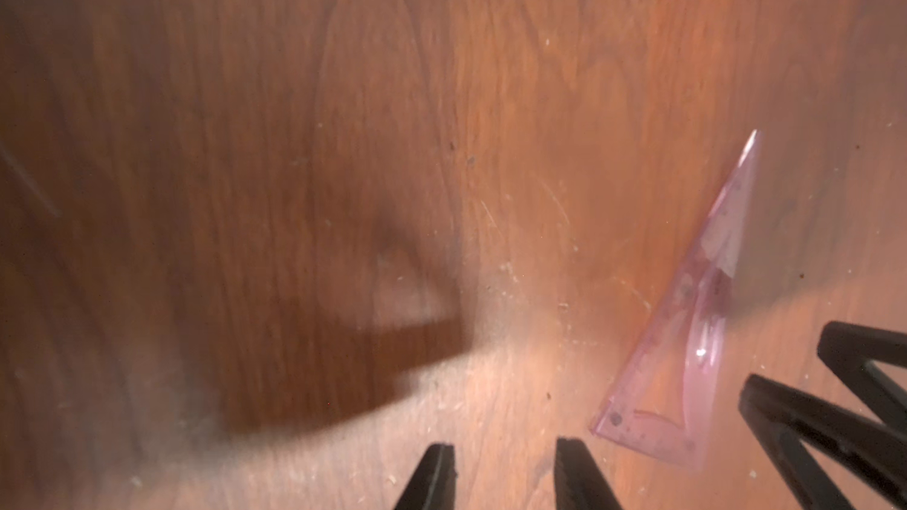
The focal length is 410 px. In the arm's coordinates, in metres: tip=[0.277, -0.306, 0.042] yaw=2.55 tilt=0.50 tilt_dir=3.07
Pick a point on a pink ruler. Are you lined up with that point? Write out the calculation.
Pink ruler: at (689, 315)
Spot straight below the gripper: (471, 382)
Offset right in the image ≈ 0.085 m
Offset up in the image ≈ 0.002 m
Image right, in the arm's axes = (cos(yaw), sin(yaw)) = (cos(2.55), sin(2.55)) = (-0.830, 0.558)
Image up, in the arm's axes = (-sin(yaw), cos(yaw)) = (-0.558, -0.830)
Move = offset right · image right + offset up · image up = 0.085 · (-0.830, 0.558) + 0.002 · (-0.558, -0.830) = (-0.072, 0.046) m
Goal = tip + move = (0.277, -0.306) + (-0.072, 0.046) = (0.205, -0.260) m
Distance to move = √((-0.072)² + 0.046²) = 0.085 m
Lined up (within 0.02 m)? 0.085 ≥ 0.02, so no
